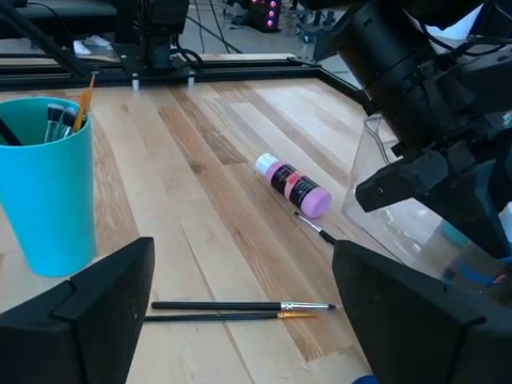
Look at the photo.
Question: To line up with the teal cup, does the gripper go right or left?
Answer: left

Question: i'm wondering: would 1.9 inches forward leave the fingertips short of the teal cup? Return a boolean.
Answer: true

